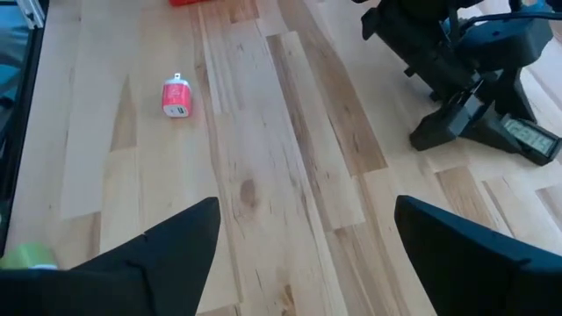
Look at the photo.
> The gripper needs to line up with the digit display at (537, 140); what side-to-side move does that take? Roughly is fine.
Right by 256 mm.
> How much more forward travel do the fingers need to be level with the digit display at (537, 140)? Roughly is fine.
Approx. 193 mm.
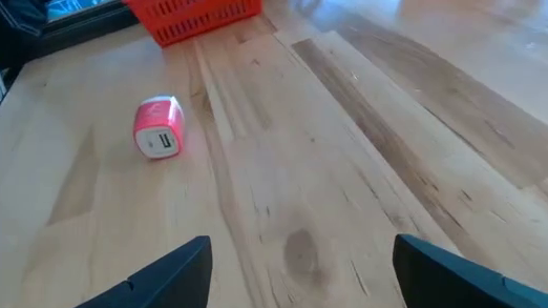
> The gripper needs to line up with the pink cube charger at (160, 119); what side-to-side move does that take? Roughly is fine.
Left by 89 mm.
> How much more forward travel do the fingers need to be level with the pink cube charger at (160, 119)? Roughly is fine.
Approx. 132 mm.
